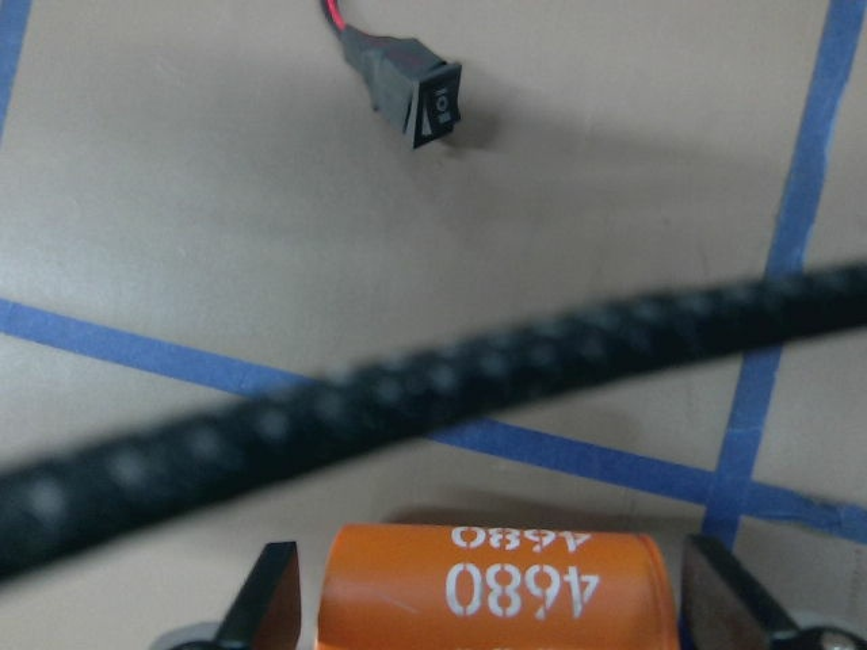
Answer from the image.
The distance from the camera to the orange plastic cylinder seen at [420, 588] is 13.8 cm.
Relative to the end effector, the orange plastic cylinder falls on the left.
